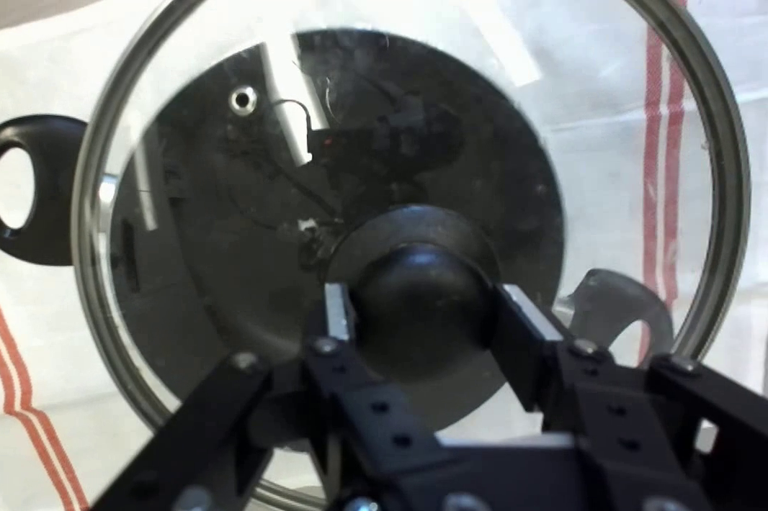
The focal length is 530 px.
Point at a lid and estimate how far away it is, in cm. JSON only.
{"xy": [325, 132], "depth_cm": 18.6}
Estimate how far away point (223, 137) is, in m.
0.191
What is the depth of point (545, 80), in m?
0.350
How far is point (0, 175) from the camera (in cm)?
29.8
